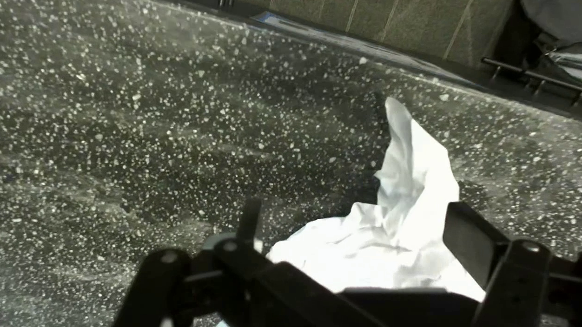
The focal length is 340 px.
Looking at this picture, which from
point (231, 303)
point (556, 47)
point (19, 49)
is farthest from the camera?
point (556, 47)

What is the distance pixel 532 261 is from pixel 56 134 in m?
0.26

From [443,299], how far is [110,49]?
208 millimetres

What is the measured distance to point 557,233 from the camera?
248 millimetres

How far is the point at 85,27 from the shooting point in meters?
0.19

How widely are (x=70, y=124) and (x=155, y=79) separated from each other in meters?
0.07

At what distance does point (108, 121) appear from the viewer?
0.22 metres

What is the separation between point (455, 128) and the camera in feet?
0.71

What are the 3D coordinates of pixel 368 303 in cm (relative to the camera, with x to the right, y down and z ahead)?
(2.0, 3.7, 8.9)

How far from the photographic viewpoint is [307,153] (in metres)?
0.22

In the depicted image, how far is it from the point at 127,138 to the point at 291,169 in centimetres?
10.9

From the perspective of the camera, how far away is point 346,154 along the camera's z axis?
224mm

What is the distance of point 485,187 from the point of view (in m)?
0.23

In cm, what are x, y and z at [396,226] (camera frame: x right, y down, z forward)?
(6.8, 4.1, 22.1)

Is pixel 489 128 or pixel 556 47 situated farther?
pixel 556 47

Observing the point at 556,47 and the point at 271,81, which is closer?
the point at 271,81

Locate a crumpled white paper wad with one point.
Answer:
(386, 246)

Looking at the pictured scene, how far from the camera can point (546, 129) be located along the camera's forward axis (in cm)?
21.5
